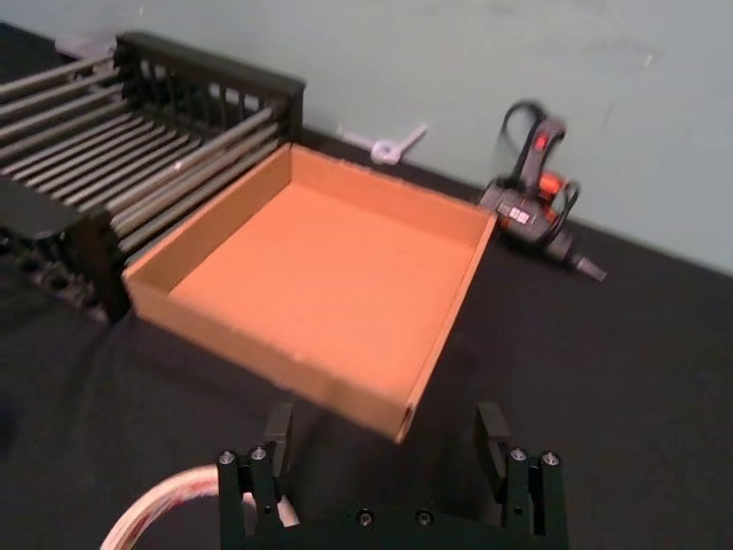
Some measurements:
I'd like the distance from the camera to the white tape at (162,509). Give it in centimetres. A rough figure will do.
approximately 22 centimetres
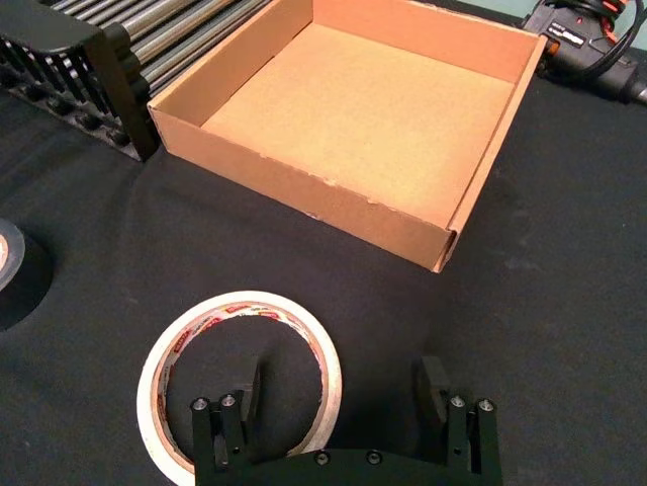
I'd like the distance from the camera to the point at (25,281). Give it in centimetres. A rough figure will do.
approximately 20 centimetres
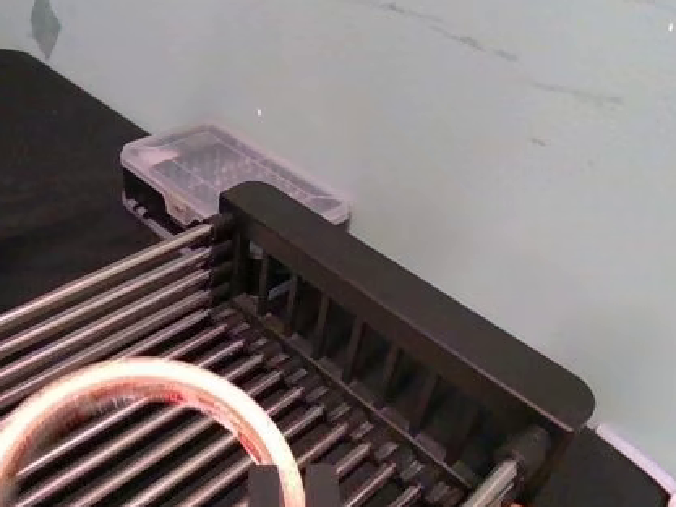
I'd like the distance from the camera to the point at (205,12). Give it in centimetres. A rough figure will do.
approximately 48 centimetres
